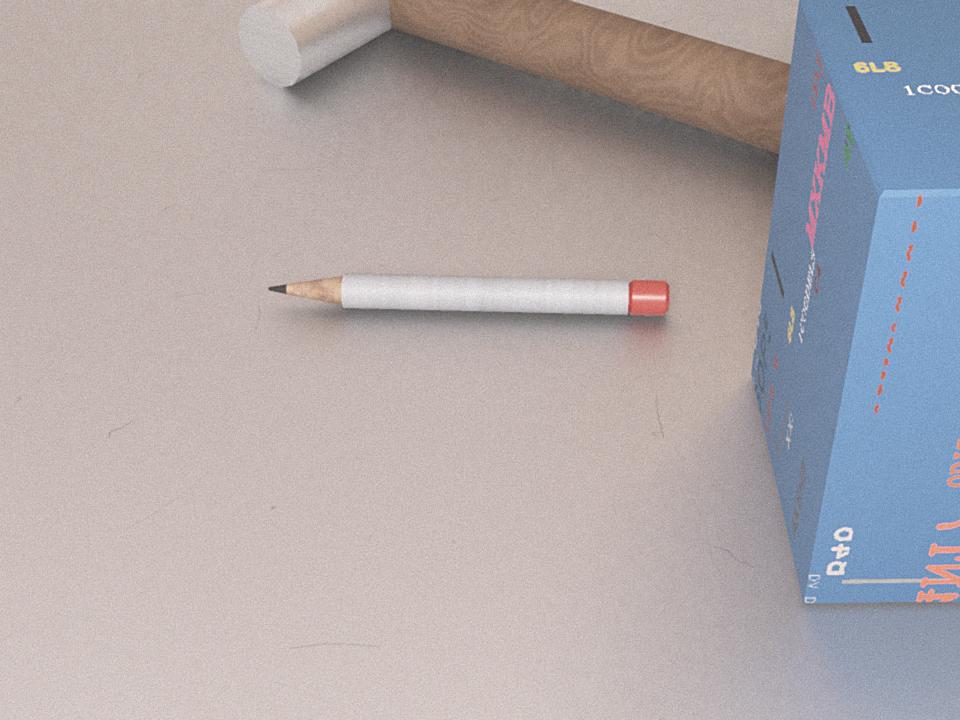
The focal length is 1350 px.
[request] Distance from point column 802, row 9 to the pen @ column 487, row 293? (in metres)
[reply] ~0.109 meters
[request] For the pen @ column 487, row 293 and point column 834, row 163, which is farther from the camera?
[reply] The pen @ column 487, row 293
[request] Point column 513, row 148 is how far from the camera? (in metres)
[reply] ~0.398 meters
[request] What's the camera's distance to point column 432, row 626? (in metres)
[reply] ~0.261 meters
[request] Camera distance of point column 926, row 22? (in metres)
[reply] ~0.245 meters
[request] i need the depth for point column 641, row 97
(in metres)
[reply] ~0.399 meters
